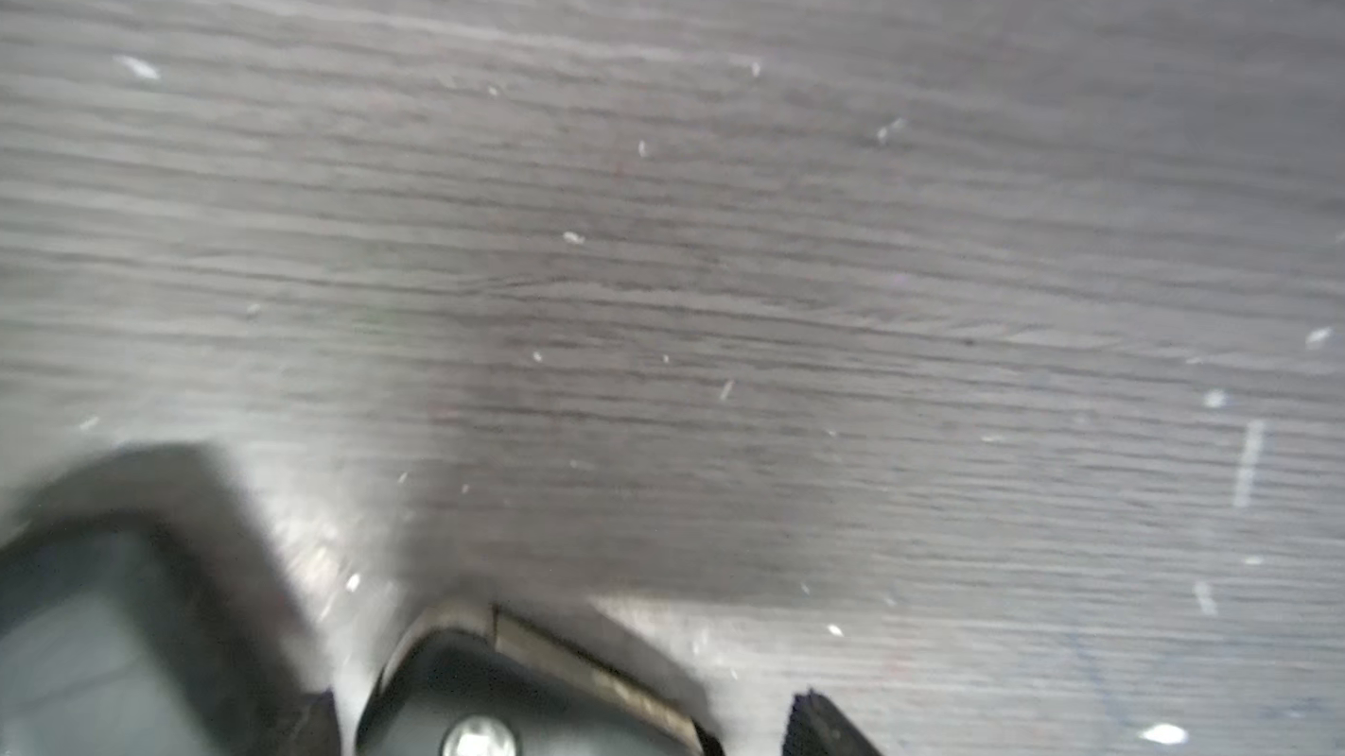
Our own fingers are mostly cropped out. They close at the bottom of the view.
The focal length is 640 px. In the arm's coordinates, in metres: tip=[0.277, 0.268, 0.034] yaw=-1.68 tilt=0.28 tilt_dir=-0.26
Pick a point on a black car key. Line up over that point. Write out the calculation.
Black car key: at (505, 732)
Going straight down, the gripper lands at: (587, 684)
Offset right in the picture ≈ -0.013 m
Offset up in the picture ≈ -0.006 m
Picture right, in the arm's axes = (cos(yaw), sin(yaw)) = (cos(-1.68), sin(-1.68)) = (-0.109, -0.994)
Picture up, in the arm's axes = (-sin(yaw), cos(yaw)) = (0.994, -0.109)
Move = offset right × picture right + offset up × picture up = -0.013 × (-0.109, -0.994) + (-0.006) × (0.994, -0.109) = (-0.005, 0.014) m
New position = tip + move = (0.277, 0.268) + (-0.005, 0.014) = (0.272, 0.282) m
Distance to move = √((-0.005)² + 0.014²) = 0.015 m
Lined up before moving (within 0.02 m)? 0.015 < 0.02, so yes
